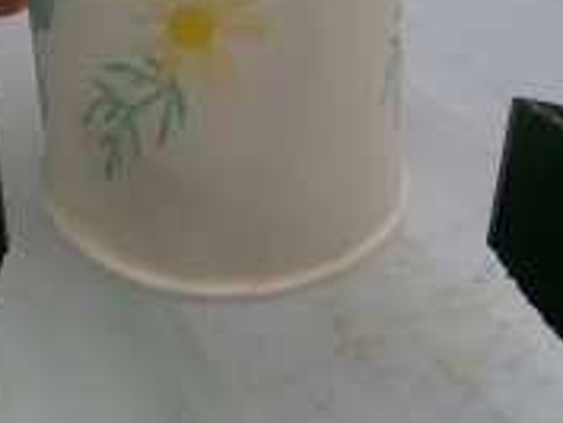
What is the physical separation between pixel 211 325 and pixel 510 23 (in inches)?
10.49

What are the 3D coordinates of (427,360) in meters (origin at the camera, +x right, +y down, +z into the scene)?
(0.047, 0.049, 0.237)

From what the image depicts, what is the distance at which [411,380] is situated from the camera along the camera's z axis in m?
0.232

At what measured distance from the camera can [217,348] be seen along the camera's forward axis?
0.786 ft

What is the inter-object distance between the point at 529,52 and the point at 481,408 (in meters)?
0.226

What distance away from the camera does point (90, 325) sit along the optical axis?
246mm

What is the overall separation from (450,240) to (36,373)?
0.162 m

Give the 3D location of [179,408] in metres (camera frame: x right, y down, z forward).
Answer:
(-0.033, 0.063, 0.222)

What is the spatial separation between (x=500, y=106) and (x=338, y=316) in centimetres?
15.5

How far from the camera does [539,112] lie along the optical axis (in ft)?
0.348

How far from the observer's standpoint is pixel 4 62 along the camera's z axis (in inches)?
15.25

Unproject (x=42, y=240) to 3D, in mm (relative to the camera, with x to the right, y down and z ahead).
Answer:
(-100, 12, 279)

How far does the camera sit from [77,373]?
0.231m

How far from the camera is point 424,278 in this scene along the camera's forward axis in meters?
0.264

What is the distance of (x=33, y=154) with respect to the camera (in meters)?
0.322

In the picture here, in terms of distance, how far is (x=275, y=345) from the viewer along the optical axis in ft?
0.792
